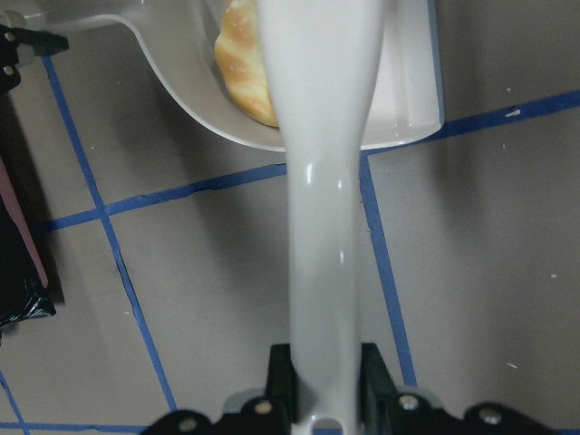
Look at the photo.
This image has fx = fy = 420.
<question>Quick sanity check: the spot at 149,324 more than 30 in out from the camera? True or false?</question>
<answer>false</answer>
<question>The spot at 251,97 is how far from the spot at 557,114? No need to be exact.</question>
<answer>about 7 in</answer>
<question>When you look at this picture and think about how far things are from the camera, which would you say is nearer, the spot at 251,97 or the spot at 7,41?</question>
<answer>the spot at 7,41</answer>
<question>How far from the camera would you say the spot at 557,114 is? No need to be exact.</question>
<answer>about 10 in</answer>
